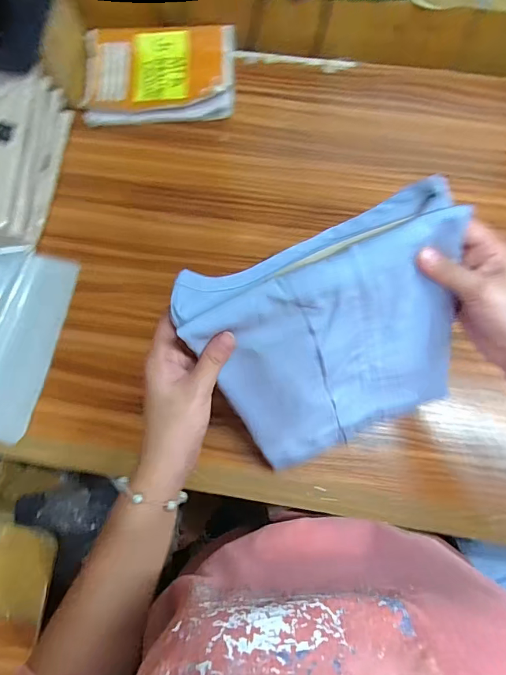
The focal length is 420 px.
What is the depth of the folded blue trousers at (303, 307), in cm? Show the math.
Edges: (172, 325), (472, 210)
Physical size ≈ 28.7 cm
Size in the image = √((472 − 172)² + (325 − 210)²) = 321 px
Depth = focal length × physical size ÷ size in the image = 420 × 28.7 ÷ 321 = 37.6 cm
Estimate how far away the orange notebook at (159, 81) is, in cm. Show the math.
Edges: (85, 81), (235, 75)
Physical size ≈ 20.8 cm
Size in the image = √((235 − 85)² + (81 − 75)²) = 150 px
Depth = focal length × physical size ÷ size in the image = 420 × 20.8 ÷ 150 = 58.2 cm
